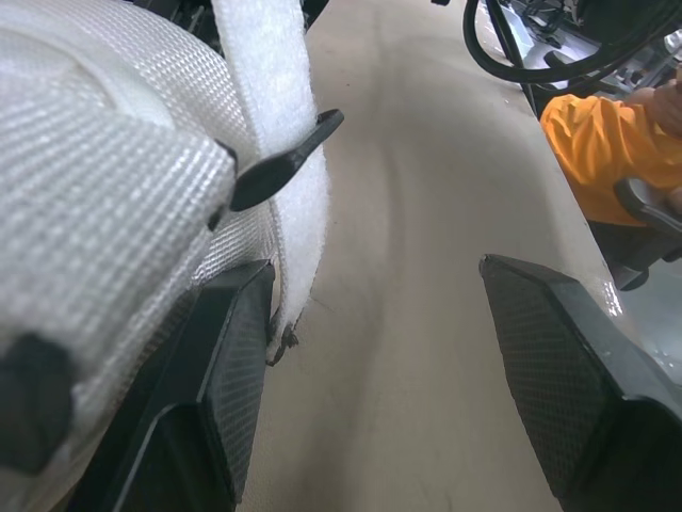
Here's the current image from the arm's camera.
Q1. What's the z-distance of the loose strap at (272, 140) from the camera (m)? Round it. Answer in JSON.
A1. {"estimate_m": 0.08}

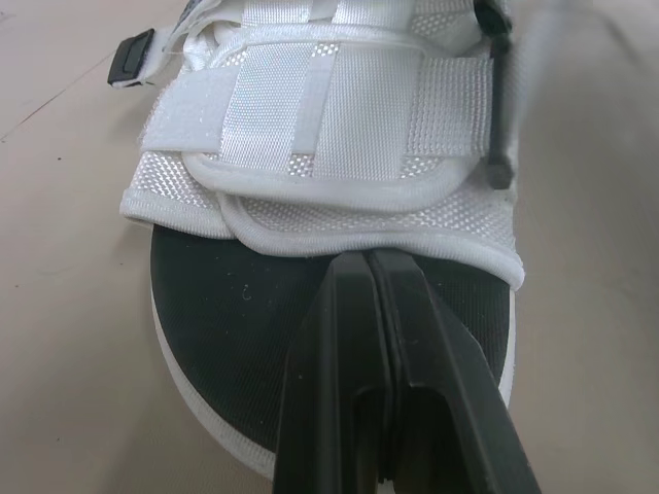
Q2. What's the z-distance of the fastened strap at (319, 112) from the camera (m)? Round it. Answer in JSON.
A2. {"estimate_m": 0.10}

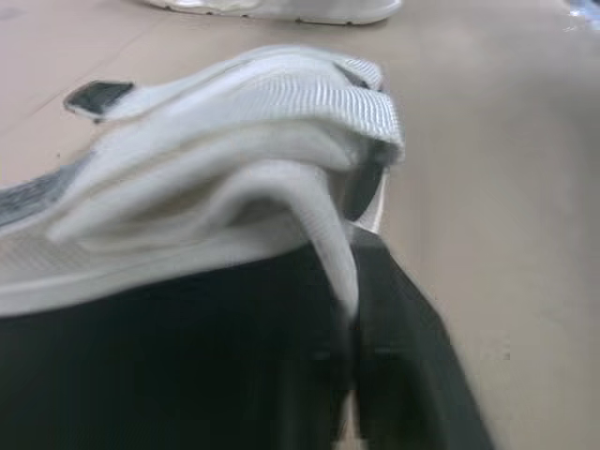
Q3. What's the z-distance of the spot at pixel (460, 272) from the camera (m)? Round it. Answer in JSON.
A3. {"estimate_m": 0.14}

